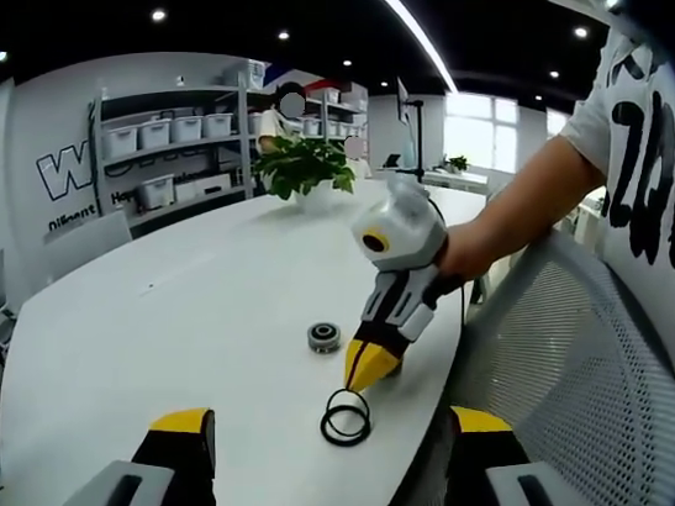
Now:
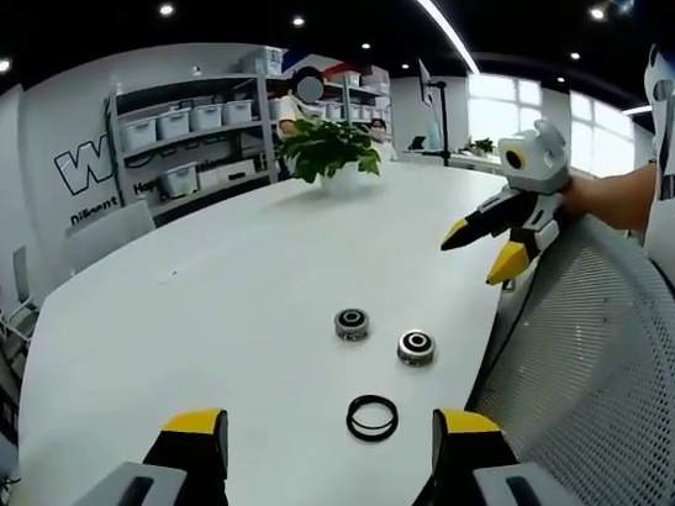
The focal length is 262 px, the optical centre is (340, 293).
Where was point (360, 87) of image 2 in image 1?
[339, 103]
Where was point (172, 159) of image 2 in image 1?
[150, 170]
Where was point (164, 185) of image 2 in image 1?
[141, 196]
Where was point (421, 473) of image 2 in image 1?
[393, 477]
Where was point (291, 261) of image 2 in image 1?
[266, 277]
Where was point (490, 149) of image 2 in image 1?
[464, 167]
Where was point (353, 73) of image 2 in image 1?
[332, 89]
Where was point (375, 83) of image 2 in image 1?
[354, 100]
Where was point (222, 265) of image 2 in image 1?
[198, 280]
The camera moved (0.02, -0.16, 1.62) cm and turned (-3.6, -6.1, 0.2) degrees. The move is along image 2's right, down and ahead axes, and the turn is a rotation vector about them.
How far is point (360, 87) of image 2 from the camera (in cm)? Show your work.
In image 1: (339, 103)
Lens distortion: too large to triangulate
Depth ~ 304.6 cm
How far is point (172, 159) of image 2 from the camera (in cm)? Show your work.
In image 1: (150, 170)
Lens distortion: too large to triangulate
Depth ~ 200.4 cm
